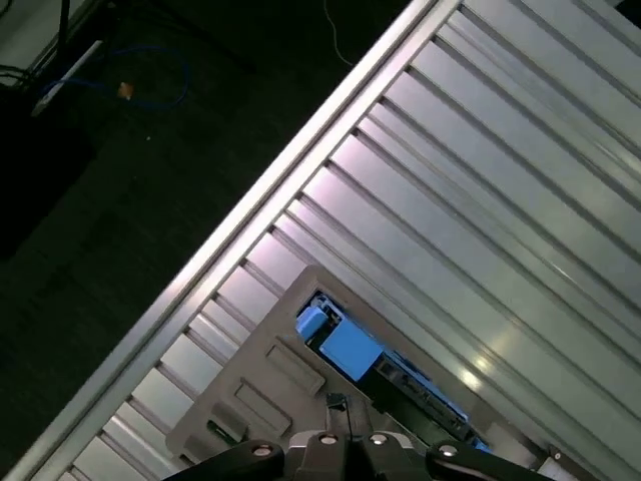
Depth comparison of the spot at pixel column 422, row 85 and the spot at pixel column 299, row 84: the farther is the spot at pixel column 299, row 84.
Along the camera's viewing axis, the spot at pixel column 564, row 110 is 372 mm out.
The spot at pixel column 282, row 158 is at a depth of 365 mm.
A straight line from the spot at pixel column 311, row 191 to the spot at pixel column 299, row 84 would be 950 mm long.
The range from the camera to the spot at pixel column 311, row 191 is 366 mm.
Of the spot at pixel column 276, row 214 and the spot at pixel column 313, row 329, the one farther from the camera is the spot at pixel column 276, row 214.
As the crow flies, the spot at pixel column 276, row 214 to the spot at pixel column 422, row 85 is 184 mm.
